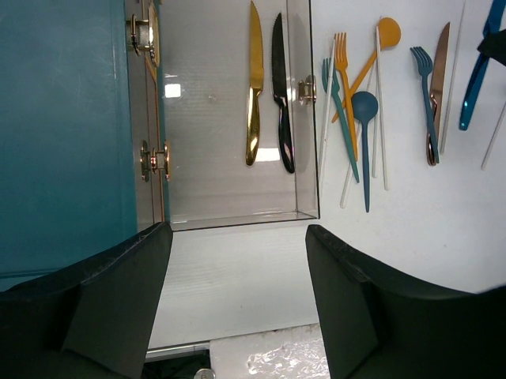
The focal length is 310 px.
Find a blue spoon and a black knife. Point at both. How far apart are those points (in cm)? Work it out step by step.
Blue spoon: at (364, 103), depth ≈ 43.6 cm
Black knife: at (280, 94), depth ≈ 42.5 cm
Offset in the image plane ≈ 12.1 cm
Depth offset = 43.6 − 42.5 = 1.1 cm
Straight-line distance = √(offset in the image plane² + depth offset²) = √(12.1² + 1.1²) = 12.1 cm
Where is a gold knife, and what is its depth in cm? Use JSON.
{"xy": [255, 29], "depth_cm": 41.1}
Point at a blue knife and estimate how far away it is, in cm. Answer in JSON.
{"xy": [492, 24], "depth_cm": 31.7}
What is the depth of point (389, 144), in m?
0.46
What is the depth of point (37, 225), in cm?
17.2
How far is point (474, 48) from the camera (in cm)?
47.2
